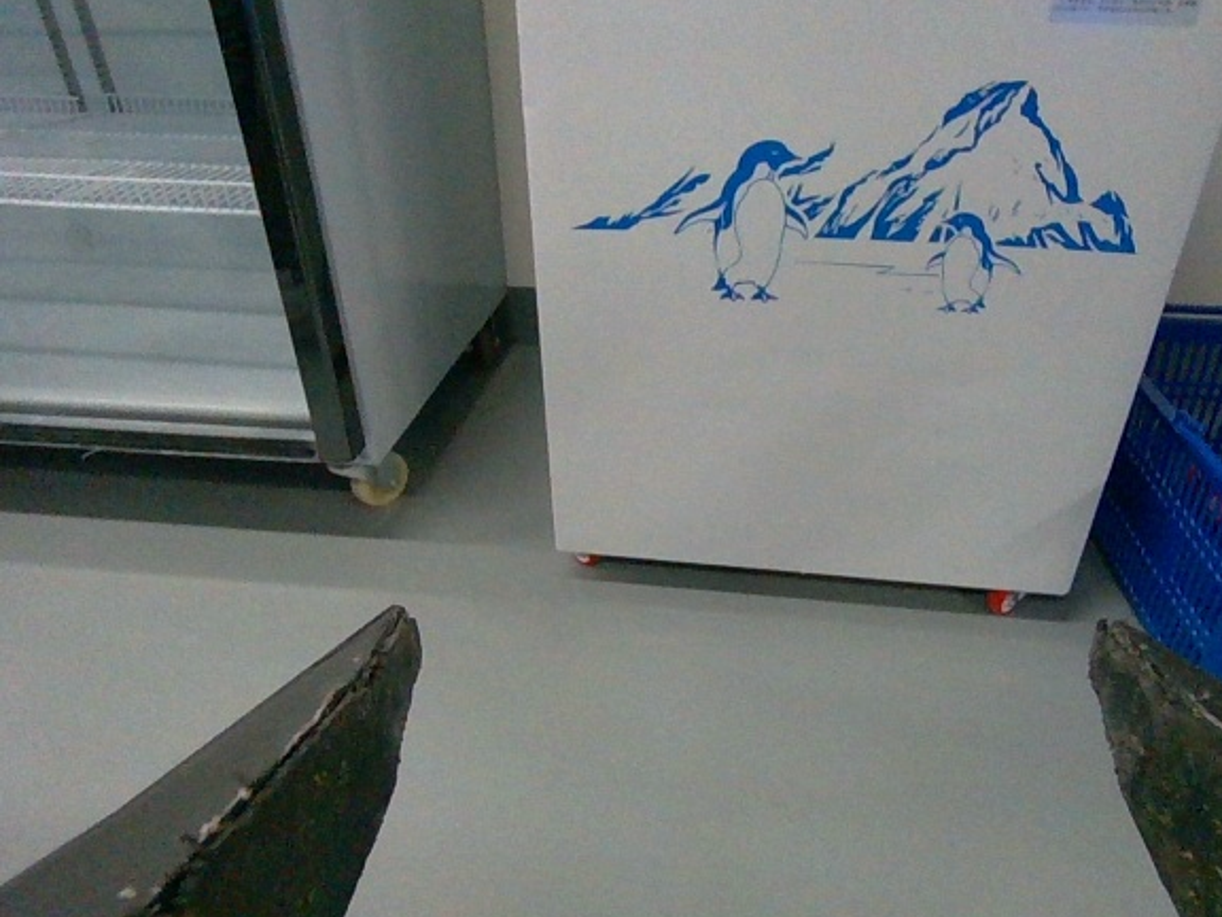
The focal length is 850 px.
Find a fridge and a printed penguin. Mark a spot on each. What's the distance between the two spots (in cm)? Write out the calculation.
Fridge: at (860, 194), depth ≈ 63.0 cm
Printed penguin: at (752, 215), depth ≈ 65.1 cm
Offset across the image ≈ 8.0 cm
Depth offset = 65.1 - 63.0 = 2.1 cm
Distance = √(offset across the image² + depth offset²) = √(8.0² + 2.1²) = 8.3 cm
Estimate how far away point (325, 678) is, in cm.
8.3
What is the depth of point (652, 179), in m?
0.643
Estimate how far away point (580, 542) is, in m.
0.837
